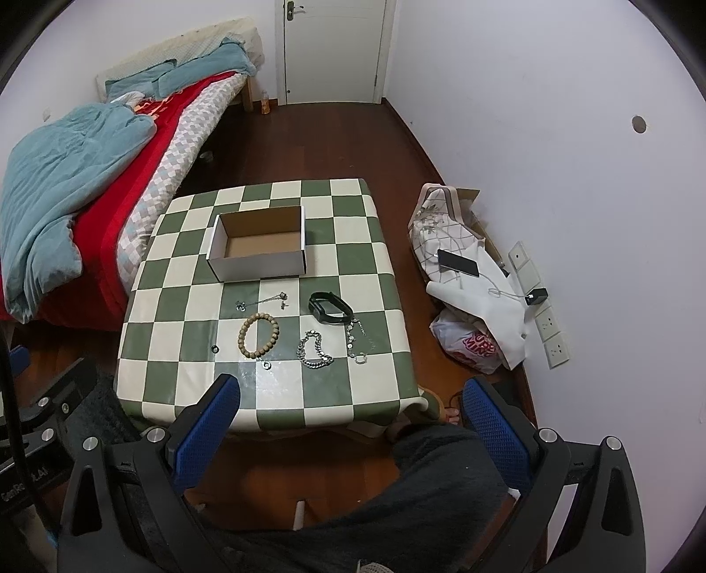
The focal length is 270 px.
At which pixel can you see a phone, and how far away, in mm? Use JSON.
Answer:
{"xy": [459, 263], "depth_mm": 866}

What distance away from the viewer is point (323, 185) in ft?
2.153

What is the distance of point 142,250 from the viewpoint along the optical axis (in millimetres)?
539

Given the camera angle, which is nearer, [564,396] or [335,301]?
[335,301]

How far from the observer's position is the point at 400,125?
5.777 ft

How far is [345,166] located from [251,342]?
52.06 inches

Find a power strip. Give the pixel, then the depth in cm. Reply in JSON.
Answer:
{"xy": [538, 301], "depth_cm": 71.1}

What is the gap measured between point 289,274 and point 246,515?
747 millimetres

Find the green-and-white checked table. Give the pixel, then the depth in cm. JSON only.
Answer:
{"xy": [375, 265], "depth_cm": 54.0}

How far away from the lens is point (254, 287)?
493mm

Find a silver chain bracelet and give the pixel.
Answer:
(314, 351)

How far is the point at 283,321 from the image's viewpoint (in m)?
0.464

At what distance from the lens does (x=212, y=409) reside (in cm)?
8.2

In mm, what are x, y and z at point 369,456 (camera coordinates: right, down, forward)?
(54, 483, 736)

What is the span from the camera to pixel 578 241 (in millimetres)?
553

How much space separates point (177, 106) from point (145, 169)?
0.664 meters

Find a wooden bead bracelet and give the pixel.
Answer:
(259, 335)

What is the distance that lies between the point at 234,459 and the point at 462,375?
81.9 centimetres

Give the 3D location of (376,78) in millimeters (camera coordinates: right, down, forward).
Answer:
(217, -1950, 1807)

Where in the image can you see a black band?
[331,305]

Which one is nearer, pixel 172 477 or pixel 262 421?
pixel 172 477

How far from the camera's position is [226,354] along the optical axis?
42.5 cm

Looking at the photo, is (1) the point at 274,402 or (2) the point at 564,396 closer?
(1) the point at 274,402
